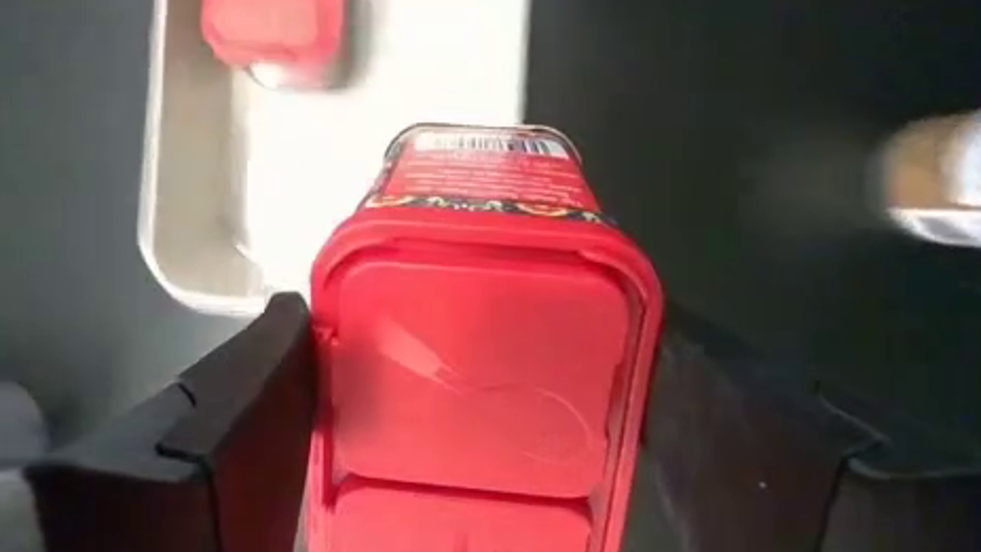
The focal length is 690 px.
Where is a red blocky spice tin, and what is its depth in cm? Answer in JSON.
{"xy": [487, 290], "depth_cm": 8.4}
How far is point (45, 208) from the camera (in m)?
0.326
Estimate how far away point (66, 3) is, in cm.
32.5
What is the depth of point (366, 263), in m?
0.085
